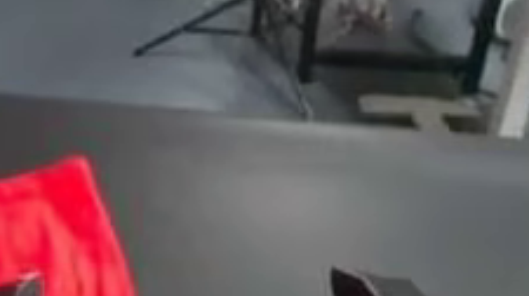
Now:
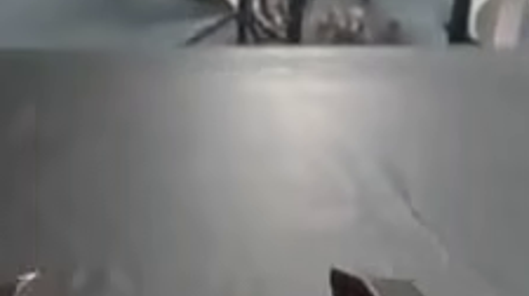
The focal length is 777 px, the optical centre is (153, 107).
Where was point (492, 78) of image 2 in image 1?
[523, 194]
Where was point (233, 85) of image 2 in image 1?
[210, 176]
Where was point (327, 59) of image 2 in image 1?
[335, 138]
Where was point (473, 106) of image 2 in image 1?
[497, 238]
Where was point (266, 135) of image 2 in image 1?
[238, 262]
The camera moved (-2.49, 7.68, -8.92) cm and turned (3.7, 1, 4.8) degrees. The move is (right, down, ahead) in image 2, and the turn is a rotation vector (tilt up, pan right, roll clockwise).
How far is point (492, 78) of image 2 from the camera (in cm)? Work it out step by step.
In image 1: (523, 194)
Lens distortion: small
With the camera's turn undone = (523, 194) rotated by (-3.7, -1, -4.8) degrees = (517, 213)
Parallax in y = 213 - 78 = 135 px
Pixels from centre = 213 - 107 = 106 px
Depth = (focal length * move down - pixels from centre * move ahead) / parallax = (777 * 7.68 - 106 * (-8.92)) / 135 = (5967.36 - (-945.52)) / 135 = 6912.88 / 135 = 51.2 cm
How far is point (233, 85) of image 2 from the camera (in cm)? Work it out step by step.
In image 1: (210, 176)
Lens distortion: small
With the camera's turn undone = (210, 176) rotated by (-3.7, -1, -4.8) degrees = (204, 222)
Parallax in y = 222 - 85 = 137 px
Pixels from centre = 222 - 107 = 115 px
Depth = (focal length * move down - pixels from centre * move ahead) / parallax = (777 * 7.68 - 115 * (-8.92)) / 137 = (5967.36 - (-1025.8)) / 137 = 6993.16 / 137 = 51.0 cm
